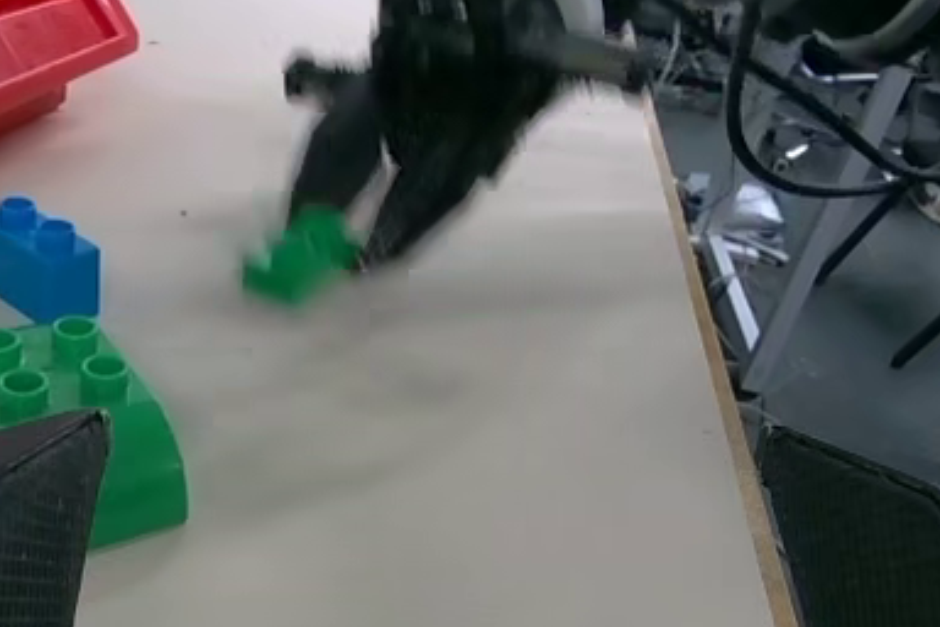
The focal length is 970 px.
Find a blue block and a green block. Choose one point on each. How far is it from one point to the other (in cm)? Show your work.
Blue block: pixel (35, 263), depth ≈ 23.6 cm
Green block: pixel (312, 253), depth ≈ 23.9 cm
Gap in the image plane ≈ 6.8 cm
Depth gap = 23.9 − 23.6 = 0.3 cm
Distance = √(gap in the image plane² + depth gap²) = √(6.8² + 0.3²) = 6.8 cm
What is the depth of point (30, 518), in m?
0.079
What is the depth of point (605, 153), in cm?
43.8
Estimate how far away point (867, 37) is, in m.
0.320
